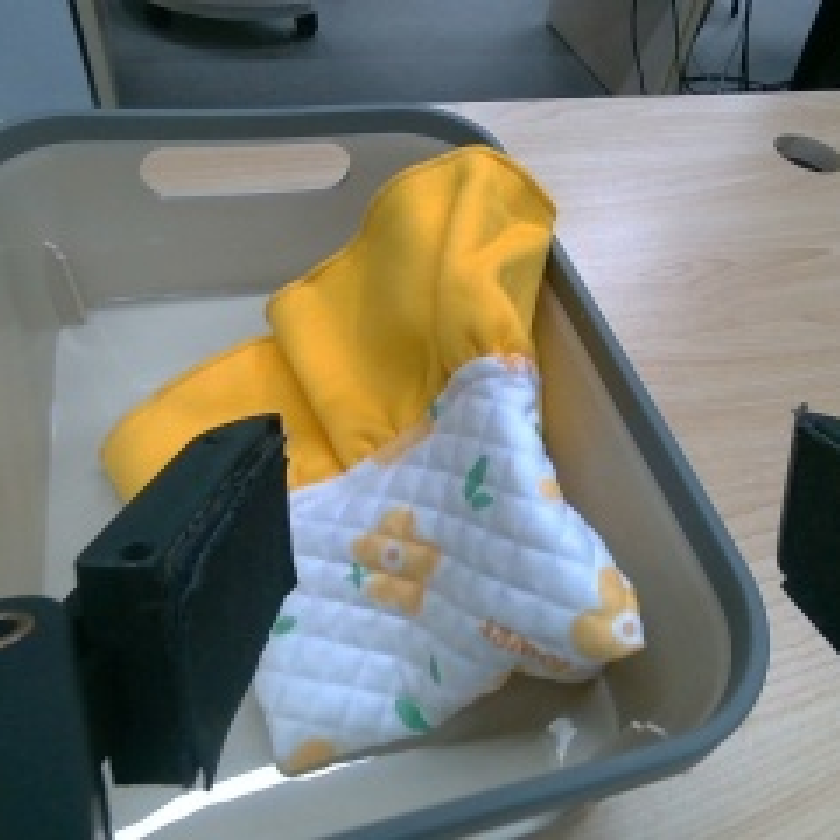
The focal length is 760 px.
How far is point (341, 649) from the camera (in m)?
0.225
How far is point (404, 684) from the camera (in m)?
0.224
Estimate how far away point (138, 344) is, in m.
0.322
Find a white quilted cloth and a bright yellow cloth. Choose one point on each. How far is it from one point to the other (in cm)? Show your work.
White quilted cloth: pixel (460, 586), depth ~ 21.0 cm
Bright yellow cloth: pixel (414, 306), depth ~ 23.6 cm
Offset in the image plane ~ 8.2 cm
Depth offset = 23.6 - 21.0 = 2.6 cm
Straight-line distance = sqrt(offset in the image plane**2 + depth offset**2) = sqrt(8.2**2 + 2.6**2) = 8.6 cm
